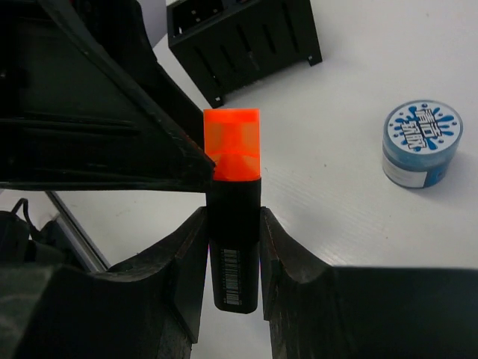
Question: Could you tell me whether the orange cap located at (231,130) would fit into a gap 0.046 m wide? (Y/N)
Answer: Y

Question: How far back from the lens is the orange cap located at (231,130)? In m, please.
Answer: 0.129

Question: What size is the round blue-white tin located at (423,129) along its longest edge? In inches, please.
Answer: 3.5

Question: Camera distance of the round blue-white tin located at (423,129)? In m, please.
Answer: 0.265

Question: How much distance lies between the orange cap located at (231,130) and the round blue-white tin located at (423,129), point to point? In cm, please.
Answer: 21.8

